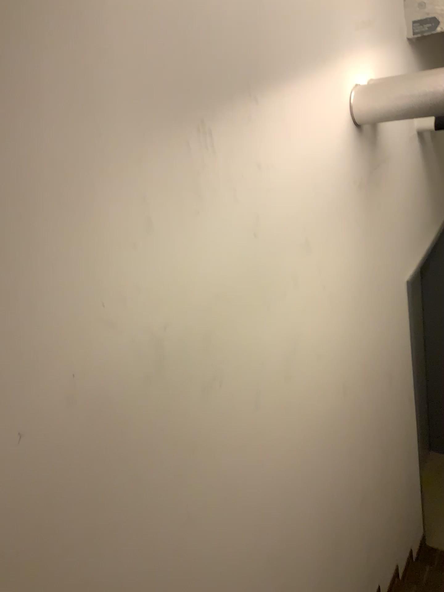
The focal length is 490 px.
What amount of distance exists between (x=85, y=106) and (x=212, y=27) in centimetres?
46

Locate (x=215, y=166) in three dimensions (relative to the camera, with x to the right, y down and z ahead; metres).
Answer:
(-0.01, -0.30, 1.18)

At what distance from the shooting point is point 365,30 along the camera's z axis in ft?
6.33

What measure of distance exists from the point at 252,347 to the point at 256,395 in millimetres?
150

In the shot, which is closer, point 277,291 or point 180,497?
point 180,497

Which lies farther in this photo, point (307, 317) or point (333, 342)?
point (333, 342)

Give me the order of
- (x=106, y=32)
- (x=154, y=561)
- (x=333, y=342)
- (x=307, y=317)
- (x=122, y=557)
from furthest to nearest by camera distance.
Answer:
(x=333, y=342) → (x=307, y=317) → (x=154, y=561) → (x=122, y=557) → (x=106, y=32)

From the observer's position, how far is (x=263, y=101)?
1346 mm

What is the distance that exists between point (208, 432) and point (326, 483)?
2.86ft

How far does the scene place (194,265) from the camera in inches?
45.0

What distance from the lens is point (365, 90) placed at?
6.13ft

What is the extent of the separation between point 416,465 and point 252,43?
9.65ft

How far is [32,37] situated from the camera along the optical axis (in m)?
0.76

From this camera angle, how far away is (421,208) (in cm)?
285

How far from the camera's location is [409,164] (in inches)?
101

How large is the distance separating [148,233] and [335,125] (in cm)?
104

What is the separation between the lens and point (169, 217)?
106 centimetres

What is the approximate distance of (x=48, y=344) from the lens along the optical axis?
828 millimetres

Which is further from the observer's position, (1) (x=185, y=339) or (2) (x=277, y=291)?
(2) (x=277, y=291)

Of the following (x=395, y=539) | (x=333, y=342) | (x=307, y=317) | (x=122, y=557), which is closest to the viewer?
(x=122, y=557)

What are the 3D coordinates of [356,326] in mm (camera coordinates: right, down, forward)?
(560, 151, 2037)

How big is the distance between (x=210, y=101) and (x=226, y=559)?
118cm

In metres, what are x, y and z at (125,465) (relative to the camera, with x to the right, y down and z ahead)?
(-0.19, 0.35, 0.99)
